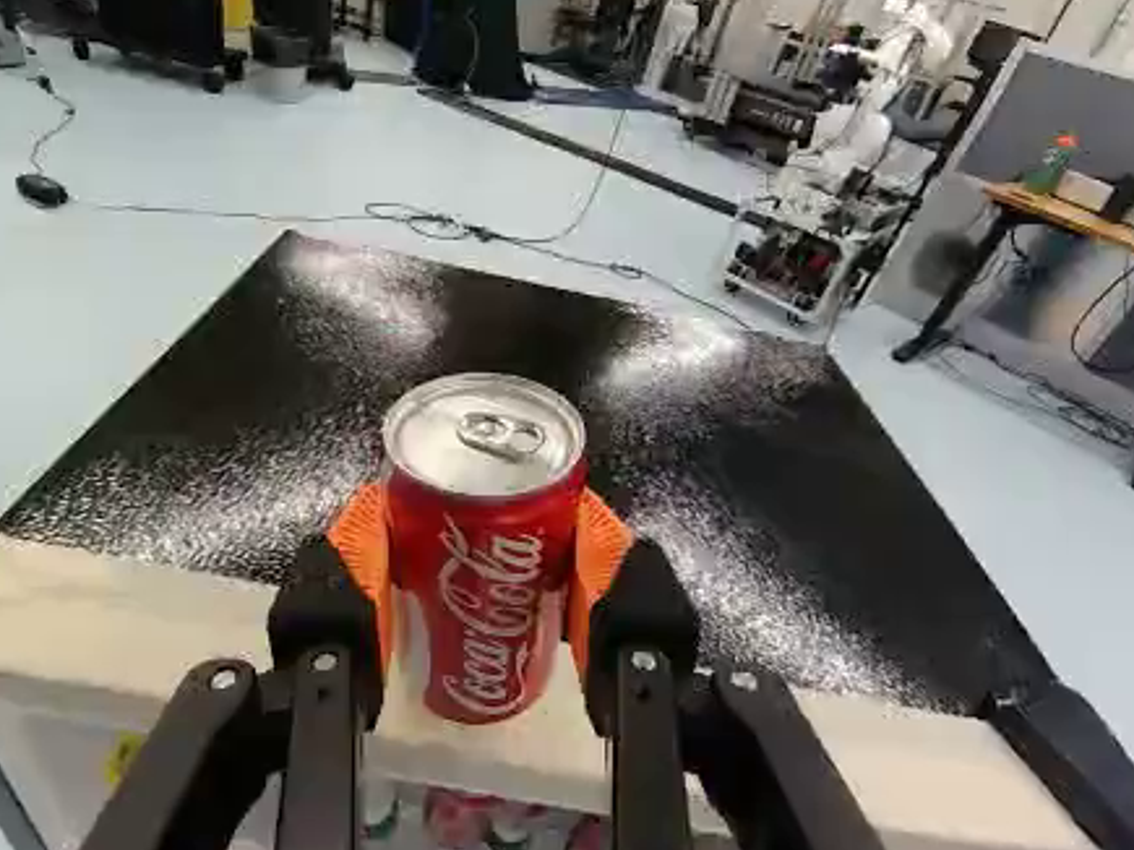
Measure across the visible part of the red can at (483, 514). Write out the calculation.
Physical size ≈ 11.5 cm
Edges: (483, 374), (483, 723)
Size in the image = 723 - 374 = 349 px
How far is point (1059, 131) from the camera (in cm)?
250.7
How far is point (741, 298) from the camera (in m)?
2.857
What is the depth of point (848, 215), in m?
2.611
